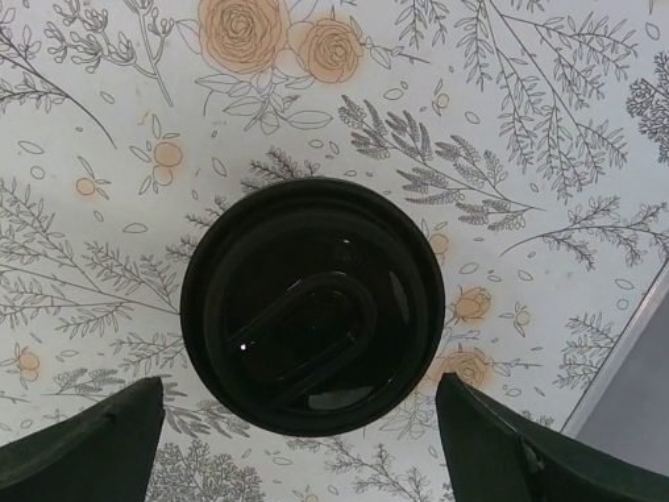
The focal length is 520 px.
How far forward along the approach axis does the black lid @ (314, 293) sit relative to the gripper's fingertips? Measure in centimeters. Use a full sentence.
To be level with the black lid @ (314, 293), the gripper must still advance 2.8cm.
